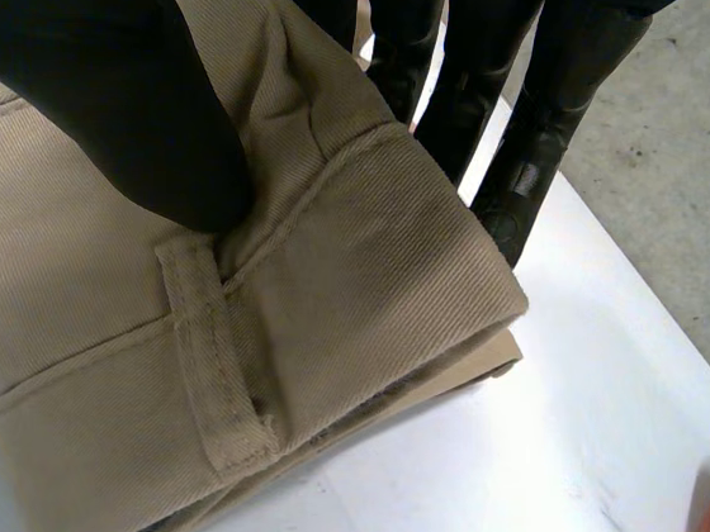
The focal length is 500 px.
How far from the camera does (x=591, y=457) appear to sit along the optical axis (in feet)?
0.986

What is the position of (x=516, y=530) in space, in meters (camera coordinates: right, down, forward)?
(0.073, 0.120, 0.229)

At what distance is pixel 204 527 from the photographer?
0.146 m

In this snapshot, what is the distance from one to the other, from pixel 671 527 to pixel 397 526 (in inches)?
8.88

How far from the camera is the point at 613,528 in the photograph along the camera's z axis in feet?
0.901

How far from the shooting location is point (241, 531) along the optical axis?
15.2 centimetres

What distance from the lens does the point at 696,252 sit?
56.4 centimetres

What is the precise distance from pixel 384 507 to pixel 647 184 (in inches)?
21.21

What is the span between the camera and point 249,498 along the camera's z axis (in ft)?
0.522

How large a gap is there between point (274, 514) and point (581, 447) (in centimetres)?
21.3

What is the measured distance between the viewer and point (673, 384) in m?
0.458

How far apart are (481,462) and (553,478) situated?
0.057 meters

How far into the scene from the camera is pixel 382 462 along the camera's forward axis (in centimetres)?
20.1

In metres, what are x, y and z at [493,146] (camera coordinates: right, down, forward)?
(0.138, -0.120, 0.506)

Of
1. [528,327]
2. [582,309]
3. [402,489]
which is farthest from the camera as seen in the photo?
[582,309]

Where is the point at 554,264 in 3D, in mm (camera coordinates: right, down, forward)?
(170, -2, 435)

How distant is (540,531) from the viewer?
0.781 feet

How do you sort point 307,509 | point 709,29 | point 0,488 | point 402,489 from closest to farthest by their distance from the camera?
1. point 0,488
2. point 307,509
3. point 402,489
4. point 709,29

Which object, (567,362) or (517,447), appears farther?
(567,362)

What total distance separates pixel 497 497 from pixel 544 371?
0.111 m

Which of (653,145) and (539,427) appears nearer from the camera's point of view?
(539,427)

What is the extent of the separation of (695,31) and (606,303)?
0.311 metres

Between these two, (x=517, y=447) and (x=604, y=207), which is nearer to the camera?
(x=517, y=447)
